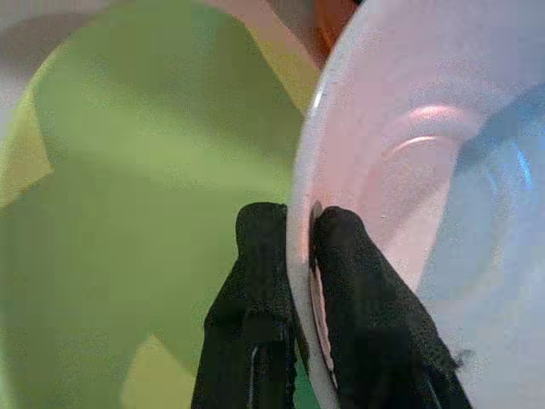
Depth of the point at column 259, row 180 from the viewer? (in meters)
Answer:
0.155 m
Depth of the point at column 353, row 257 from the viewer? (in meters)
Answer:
0.069 m
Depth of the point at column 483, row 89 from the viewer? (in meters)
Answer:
0.124 m
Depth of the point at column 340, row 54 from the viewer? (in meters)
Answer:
0.067 m
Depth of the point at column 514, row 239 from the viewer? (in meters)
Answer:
0.139 m
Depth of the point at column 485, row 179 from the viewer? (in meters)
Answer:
0.137 m
